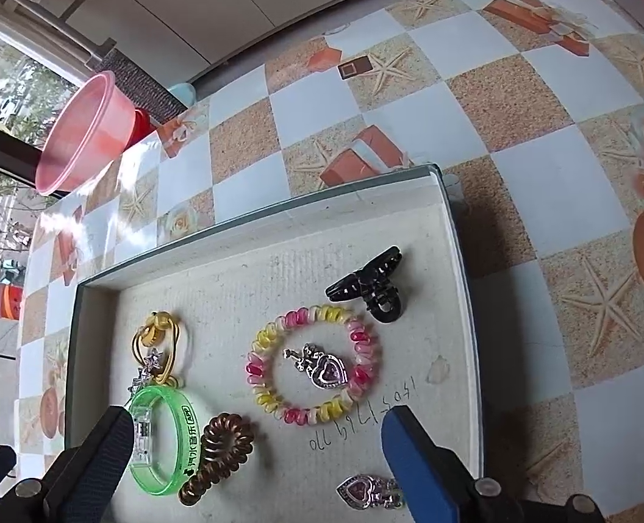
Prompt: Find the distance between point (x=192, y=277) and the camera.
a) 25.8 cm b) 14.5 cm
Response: a

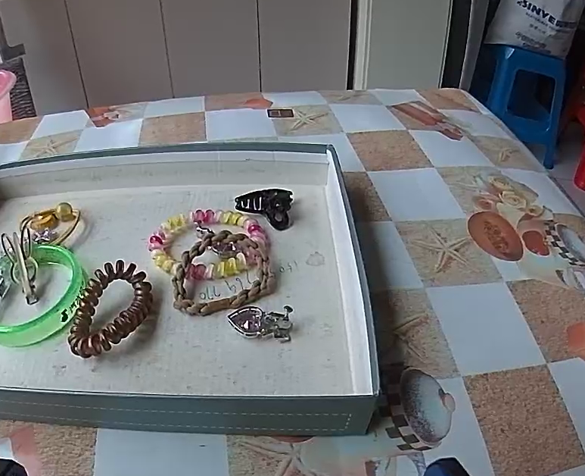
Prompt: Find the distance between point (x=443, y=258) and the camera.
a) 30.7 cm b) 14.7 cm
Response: a

